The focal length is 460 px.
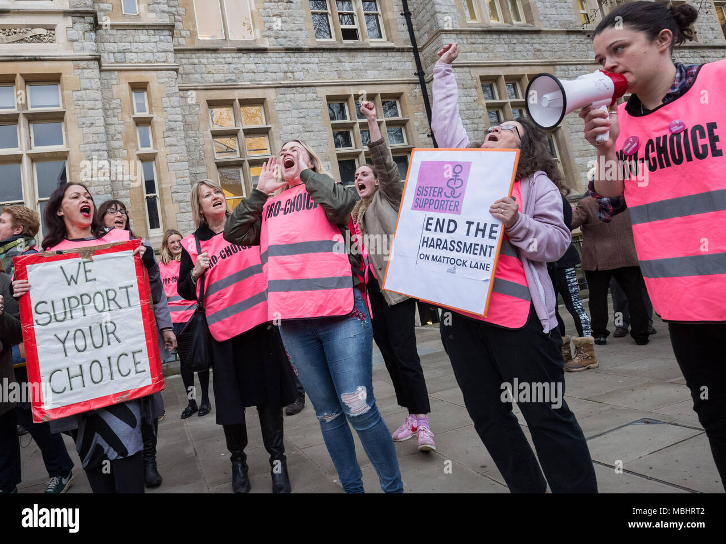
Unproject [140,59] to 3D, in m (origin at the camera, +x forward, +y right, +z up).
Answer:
(10.04, -4.83, 4.63)

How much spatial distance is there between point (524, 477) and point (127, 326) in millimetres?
2274

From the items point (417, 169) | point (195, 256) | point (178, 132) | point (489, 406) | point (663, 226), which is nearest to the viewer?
point (663, 226)

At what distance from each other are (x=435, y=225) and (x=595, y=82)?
36.6 inches

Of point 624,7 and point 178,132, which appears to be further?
point 178,132

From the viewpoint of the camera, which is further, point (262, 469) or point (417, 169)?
point (262, 469)

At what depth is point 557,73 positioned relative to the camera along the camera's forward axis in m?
14.2

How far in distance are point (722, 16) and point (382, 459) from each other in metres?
23.5

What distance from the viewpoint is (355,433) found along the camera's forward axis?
4066 mm

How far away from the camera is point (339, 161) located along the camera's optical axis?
41.3 feet

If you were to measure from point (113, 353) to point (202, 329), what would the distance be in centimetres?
69

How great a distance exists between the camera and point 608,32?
1801 mm

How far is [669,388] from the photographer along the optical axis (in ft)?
12.9

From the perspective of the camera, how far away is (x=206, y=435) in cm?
450

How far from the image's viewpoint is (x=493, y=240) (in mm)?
2070

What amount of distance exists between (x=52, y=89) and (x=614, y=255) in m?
10.9

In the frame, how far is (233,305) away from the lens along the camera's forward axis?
3.25 m

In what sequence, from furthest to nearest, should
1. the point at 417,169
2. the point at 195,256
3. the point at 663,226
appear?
the point at 195,256
the point at 417,169
the point at 663,226

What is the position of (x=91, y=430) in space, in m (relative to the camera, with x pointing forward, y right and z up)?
(2.48, -1.46, -0.85)

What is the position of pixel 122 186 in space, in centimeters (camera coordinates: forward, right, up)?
(960, -500, 178)

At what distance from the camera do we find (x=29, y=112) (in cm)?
921

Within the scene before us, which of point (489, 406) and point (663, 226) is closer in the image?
point (663, 226)

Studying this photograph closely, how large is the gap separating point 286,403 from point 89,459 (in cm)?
127
